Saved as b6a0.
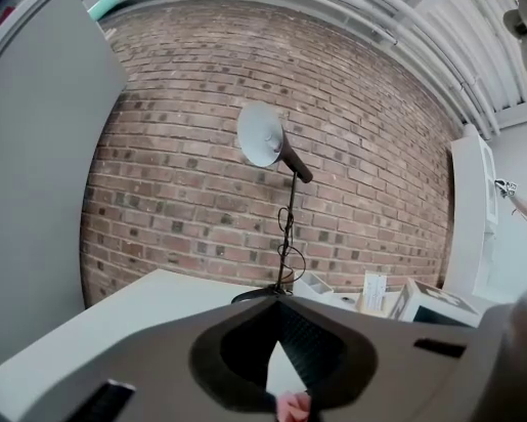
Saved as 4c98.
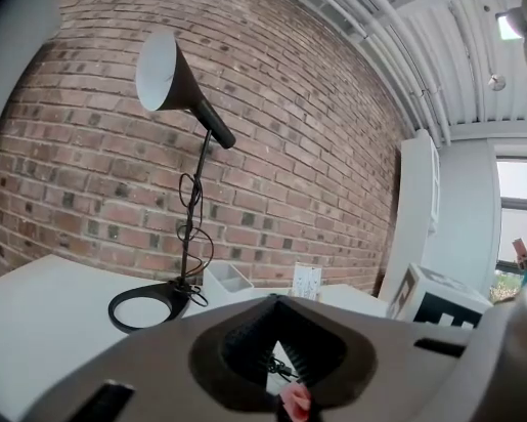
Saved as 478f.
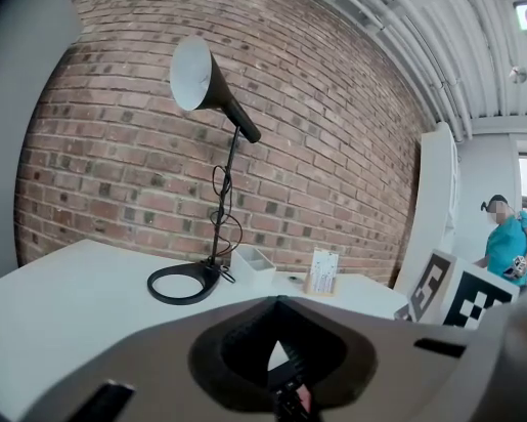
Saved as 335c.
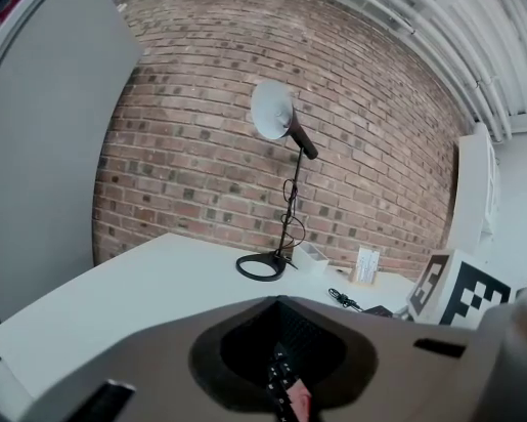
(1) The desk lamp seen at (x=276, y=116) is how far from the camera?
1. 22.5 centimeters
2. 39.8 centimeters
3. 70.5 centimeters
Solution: 2
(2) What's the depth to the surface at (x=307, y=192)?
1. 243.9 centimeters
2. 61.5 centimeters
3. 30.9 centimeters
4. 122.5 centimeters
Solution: 2
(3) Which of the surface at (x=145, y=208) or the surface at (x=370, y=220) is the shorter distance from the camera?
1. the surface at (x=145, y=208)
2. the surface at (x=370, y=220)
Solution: 1
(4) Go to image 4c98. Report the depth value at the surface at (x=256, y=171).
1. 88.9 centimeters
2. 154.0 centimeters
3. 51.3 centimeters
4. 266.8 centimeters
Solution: 3
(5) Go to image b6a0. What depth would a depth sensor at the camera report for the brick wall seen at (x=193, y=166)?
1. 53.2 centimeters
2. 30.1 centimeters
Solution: 1
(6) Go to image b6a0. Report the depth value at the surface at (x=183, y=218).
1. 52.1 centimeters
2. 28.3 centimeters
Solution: 1
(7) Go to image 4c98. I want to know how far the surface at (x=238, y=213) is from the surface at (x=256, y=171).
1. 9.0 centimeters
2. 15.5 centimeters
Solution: 2
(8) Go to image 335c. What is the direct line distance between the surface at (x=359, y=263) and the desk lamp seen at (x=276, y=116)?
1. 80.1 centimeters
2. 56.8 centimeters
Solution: 2
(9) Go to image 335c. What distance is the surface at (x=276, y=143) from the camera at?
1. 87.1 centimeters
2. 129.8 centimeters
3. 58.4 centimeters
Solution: 3
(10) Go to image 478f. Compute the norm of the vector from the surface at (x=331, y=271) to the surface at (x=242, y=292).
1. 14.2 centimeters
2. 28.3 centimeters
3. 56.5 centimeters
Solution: 2
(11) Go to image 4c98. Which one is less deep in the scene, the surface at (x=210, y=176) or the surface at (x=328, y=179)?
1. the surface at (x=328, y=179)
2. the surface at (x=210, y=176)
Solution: 2
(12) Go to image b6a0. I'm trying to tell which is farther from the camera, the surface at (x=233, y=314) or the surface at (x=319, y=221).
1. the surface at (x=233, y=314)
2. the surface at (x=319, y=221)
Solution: 2
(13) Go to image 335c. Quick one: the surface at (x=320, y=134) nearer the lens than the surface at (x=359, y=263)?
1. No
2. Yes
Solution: 1
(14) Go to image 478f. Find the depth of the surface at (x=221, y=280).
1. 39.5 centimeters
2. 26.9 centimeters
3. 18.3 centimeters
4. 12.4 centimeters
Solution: 1
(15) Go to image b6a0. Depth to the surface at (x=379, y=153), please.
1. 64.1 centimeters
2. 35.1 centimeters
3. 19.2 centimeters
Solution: 1
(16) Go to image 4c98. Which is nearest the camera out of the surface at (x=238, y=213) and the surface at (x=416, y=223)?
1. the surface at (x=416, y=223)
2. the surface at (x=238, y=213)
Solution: 2
